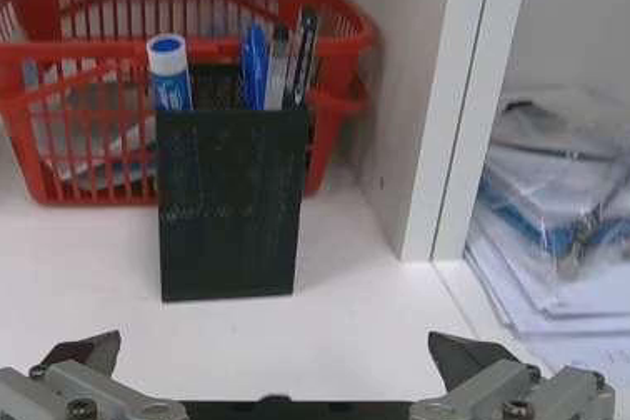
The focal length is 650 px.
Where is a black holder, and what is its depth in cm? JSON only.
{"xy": [230, 160], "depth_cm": 31.2}
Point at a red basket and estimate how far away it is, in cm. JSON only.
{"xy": [27, 22], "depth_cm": 49.0}
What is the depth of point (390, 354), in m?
0.320
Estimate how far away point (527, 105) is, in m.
0.503
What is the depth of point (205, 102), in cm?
36.4
